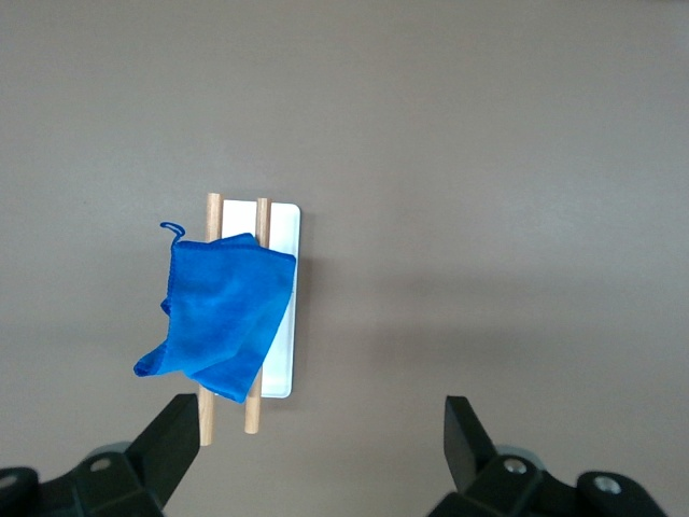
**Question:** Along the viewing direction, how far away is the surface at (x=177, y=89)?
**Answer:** roughly 50.4 centimetres

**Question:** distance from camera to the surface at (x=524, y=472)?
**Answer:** roughly 10.1 centimetres

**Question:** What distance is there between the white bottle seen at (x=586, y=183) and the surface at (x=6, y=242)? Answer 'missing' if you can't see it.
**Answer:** missing

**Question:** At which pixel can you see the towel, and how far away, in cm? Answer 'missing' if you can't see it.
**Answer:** (x=221, y=307), 35.5 centimetres

